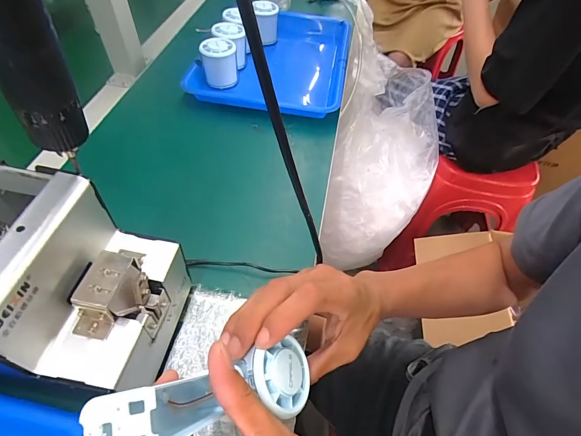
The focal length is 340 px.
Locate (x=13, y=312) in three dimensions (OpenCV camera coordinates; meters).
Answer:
(-0.163, 0.056, 0.200)

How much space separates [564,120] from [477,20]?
0.861 feet

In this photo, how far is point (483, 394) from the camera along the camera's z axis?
1.156 feet

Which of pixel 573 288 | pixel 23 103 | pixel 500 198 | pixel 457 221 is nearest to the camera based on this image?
pixel 23 103

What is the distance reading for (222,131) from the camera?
0.518 m

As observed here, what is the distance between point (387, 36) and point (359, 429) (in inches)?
51.61

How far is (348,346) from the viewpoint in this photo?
0.890ft

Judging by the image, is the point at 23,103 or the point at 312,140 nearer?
the point at 23,103

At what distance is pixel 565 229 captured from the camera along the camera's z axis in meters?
0.315

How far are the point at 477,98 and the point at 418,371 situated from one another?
1.708ft

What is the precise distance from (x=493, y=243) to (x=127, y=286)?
0.411 meters

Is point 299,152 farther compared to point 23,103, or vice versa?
point 299,152

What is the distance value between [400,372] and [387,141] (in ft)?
1.766

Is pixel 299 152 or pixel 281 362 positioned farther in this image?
pixel 299 152

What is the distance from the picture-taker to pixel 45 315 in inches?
9.44

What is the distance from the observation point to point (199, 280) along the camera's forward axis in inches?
14.13

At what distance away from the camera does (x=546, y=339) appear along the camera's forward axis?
253 millimetres

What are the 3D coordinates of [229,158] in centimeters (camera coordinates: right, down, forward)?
(-8.7, -8.2, 49.1)

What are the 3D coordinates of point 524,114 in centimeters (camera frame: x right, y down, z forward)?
(45.0, -19.7, 67.1)

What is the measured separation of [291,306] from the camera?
0.218 metres

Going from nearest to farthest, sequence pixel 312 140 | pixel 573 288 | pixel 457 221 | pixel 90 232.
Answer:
pixel 573 288
pixel 90 232
pixel 312 140
pixel 457 221

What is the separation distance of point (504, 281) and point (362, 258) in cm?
51.3

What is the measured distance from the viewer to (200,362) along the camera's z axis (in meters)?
0.307
